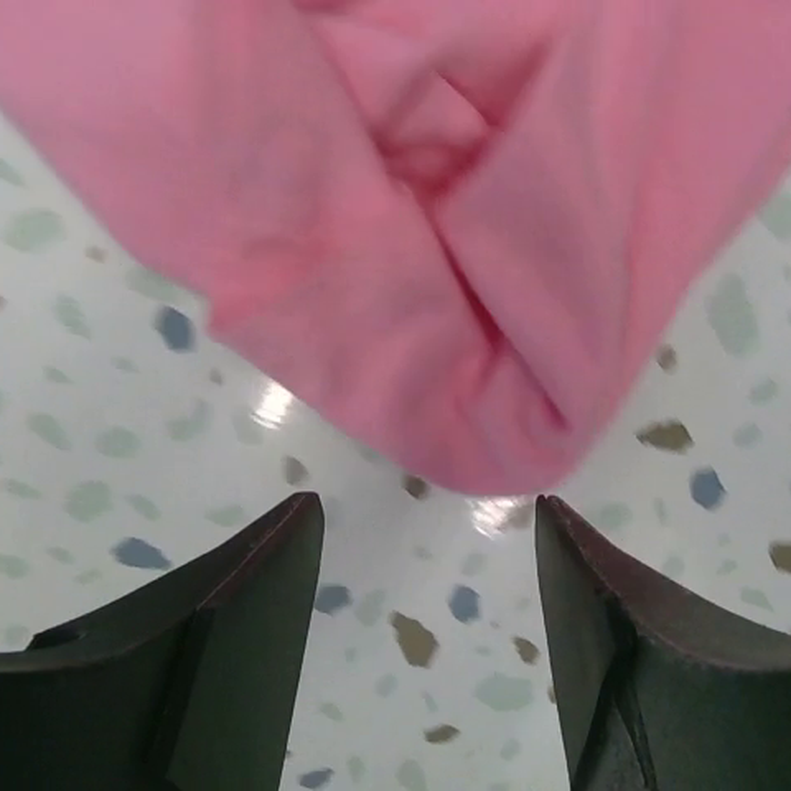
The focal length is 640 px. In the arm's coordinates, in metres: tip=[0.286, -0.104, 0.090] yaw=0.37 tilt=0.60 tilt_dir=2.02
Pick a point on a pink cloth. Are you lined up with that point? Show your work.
Pink cloth: at (445, 213)
Spot straight below the gripper: (443, 431)
Gap right in the image: about 0.000 m
Gap up in the image: about 0.066 m
Image right, in the arm's axes = (cos(yaw), sin(yaw)) = (cos(0.37), sin(0.37)) = (0.932, 0.362)
Image up, in the arm's axes = (-sin(yaw), cos(yaw)) = (-0.362, 0.932)
Move = gap right * image right + gap up * image up = 0.000 * (0.932, 0.362) + 0.066 * (-0.362, 0.932) = (-0.024, 0.062) m
Goal = tip + move = (0.286, -0.104) + (-0.024, 0.062) = (0.262, -0.042) m
Length of the move = sqrt((-0.024)^2 + 0.062^2) = 0.066 m
Lined up (within 0.02 m)? 0.066 >= 0.02, so no
